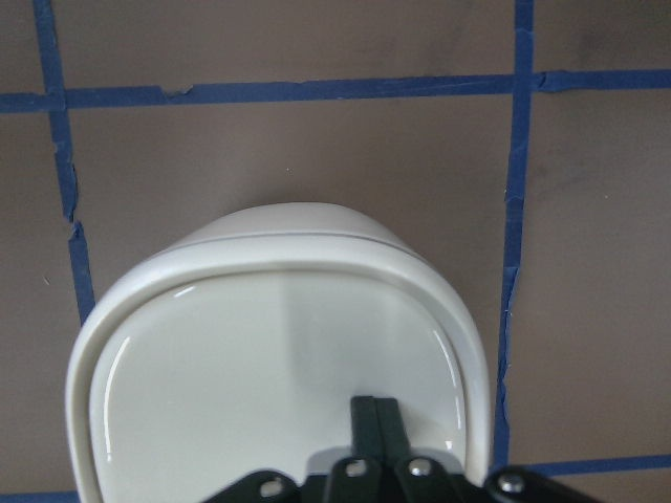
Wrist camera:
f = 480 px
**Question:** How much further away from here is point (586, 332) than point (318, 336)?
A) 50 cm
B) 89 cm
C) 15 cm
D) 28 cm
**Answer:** C

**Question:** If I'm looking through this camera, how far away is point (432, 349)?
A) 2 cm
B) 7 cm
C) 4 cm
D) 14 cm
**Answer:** D

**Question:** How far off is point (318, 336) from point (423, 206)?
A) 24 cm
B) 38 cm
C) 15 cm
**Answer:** C

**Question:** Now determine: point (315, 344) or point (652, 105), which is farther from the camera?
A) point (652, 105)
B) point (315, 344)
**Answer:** A

